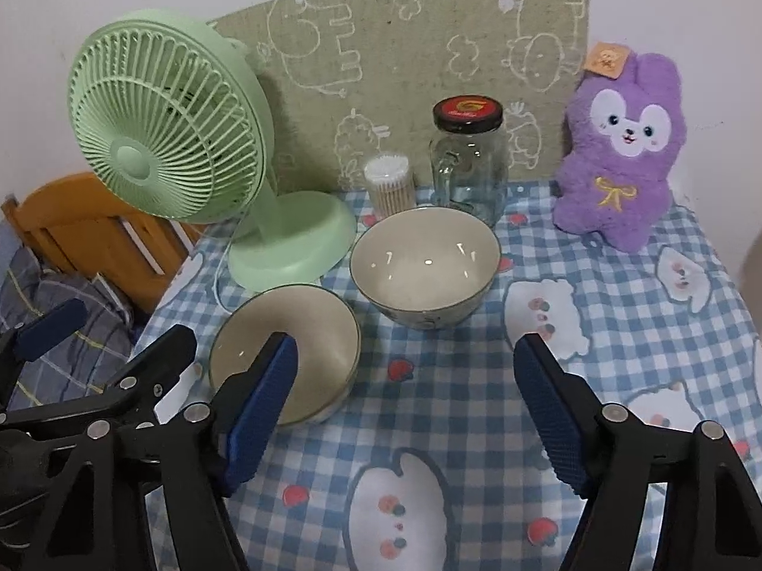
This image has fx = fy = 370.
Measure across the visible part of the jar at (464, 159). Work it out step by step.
Actual size ≈ 8.1 cm
Endpoints: (430, 158), (507, 162)
Apparent size = √((507 - 430)² + (162 - 158)²) = 77 px
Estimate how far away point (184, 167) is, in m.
0.234
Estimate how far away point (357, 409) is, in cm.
28.1
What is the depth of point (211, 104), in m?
0.212
